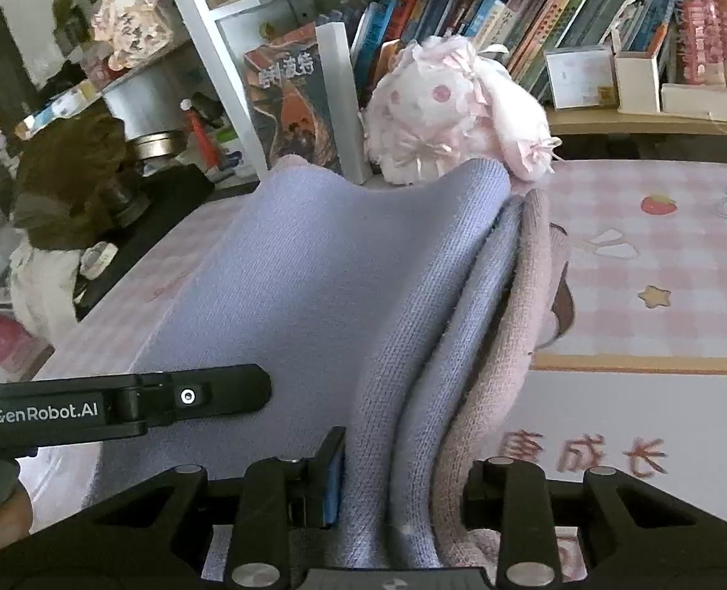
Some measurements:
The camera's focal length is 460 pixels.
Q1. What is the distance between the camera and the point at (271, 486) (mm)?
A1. 80 millimetres

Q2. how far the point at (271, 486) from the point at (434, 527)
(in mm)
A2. 43 millimetres

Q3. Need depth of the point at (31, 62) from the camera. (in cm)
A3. 126.7 centimetres

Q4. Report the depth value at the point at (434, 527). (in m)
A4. 0.099 metres

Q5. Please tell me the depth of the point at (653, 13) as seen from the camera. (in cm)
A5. 41.8 centimetres

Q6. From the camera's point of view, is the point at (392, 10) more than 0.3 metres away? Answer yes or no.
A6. Yes

